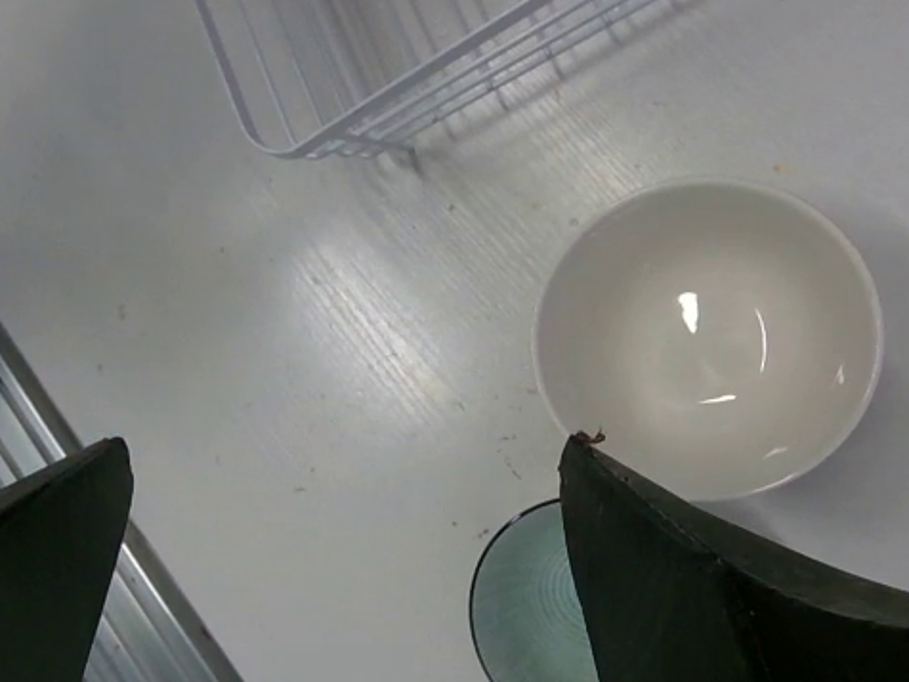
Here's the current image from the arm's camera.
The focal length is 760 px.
1. In a list sorted by decreasing x-coordinate, would an object exactly at the image centre come before or after the cream bowl @ <711, 321>?
After.
2. Which half of the photo should I crop off to keep the cream bowl @ <711, 321>, right or left?
Left.
